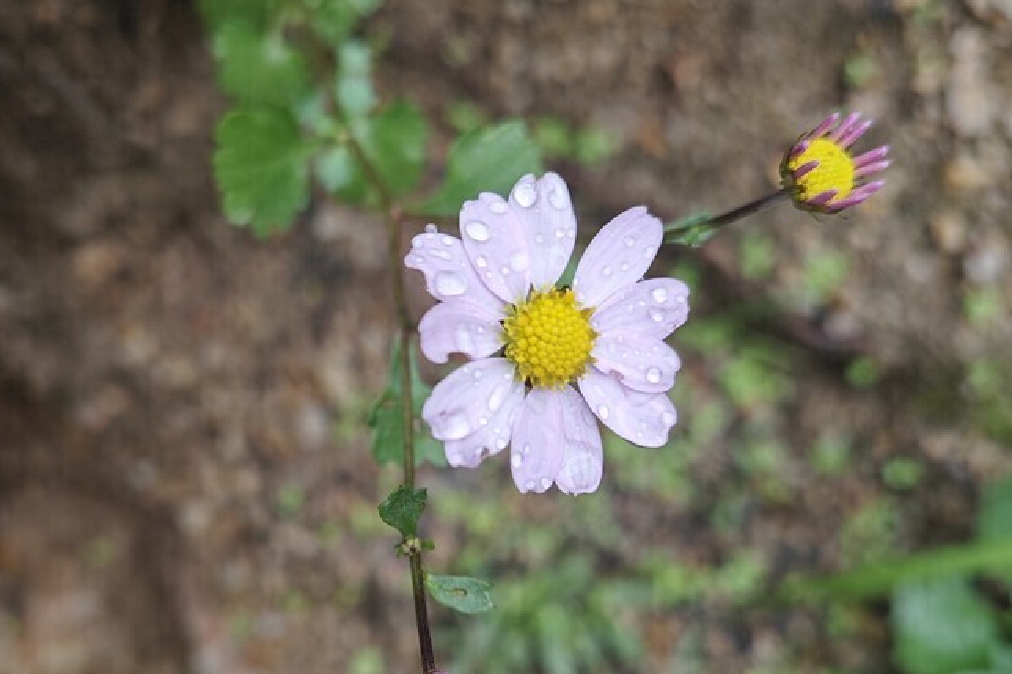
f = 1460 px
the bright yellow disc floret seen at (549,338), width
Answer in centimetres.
1.2
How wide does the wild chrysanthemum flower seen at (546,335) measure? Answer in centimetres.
4.1
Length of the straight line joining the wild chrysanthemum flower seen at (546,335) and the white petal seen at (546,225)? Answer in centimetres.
1.5
